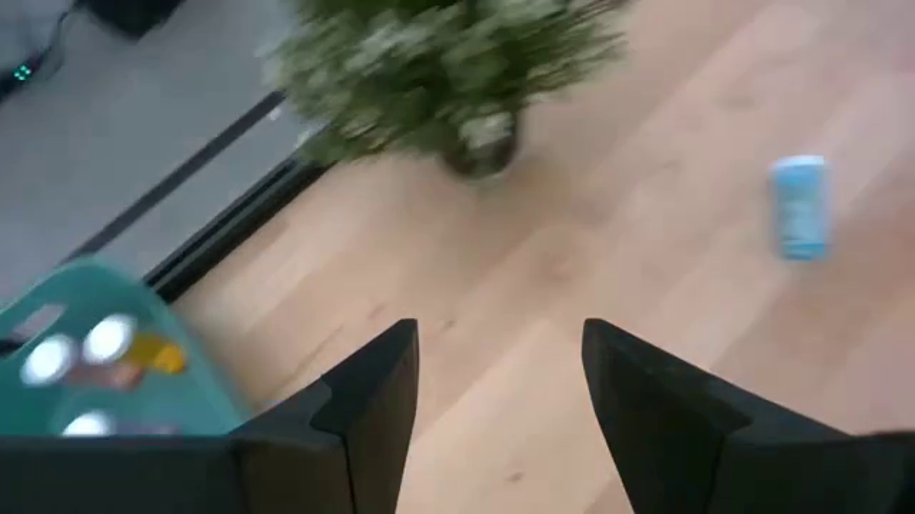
What translation, in cm, carries the fingertip point onto the light blue bottle? Express it along the camera axes: x right, y forward, z up. (20.1, 17.7, 7.5)
